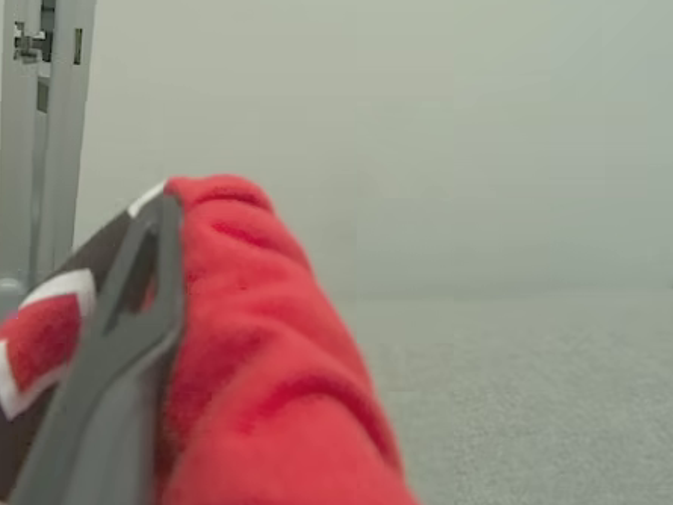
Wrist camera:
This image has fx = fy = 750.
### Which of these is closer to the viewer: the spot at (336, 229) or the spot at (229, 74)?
spot at (229, 74)

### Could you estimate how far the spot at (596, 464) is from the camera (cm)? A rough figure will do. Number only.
43

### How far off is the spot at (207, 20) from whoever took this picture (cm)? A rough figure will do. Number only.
66

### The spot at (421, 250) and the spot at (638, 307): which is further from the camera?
spot at (421, 250)

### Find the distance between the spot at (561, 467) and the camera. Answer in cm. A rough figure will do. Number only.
42

